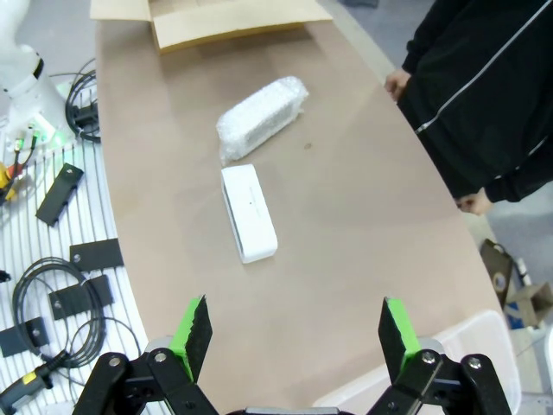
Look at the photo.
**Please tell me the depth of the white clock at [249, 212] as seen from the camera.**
Roughly 420 millimeters.

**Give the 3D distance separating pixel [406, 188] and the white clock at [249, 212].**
Roughly 311 millimeters.

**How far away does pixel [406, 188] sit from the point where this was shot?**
Roughly 550 millimeters.

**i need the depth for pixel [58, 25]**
Roughly 1779 millimeters.

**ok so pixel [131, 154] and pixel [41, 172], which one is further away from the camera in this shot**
Pixel [41, 172].

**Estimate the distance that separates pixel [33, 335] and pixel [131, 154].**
Roughly 441 millimeters.

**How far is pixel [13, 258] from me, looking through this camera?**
Roughly 541 millimeters.

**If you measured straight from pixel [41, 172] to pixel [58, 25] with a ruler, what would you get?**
Roughly 2206 millimeters.

